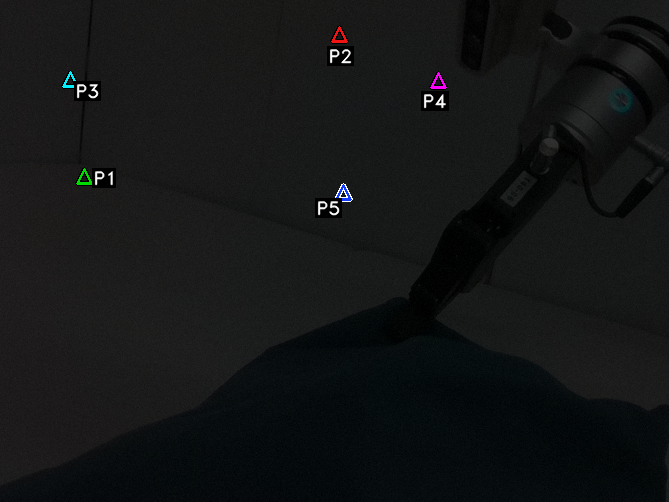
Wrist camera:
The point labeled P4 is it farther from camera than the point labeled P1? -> No
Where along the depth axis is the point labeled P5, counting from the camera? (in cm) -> 88.6
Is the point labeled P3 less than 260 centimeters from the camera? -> Yes
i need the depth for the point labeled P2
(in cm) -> 86.5
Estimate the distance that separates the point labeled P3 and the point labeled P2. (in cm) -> 50.0
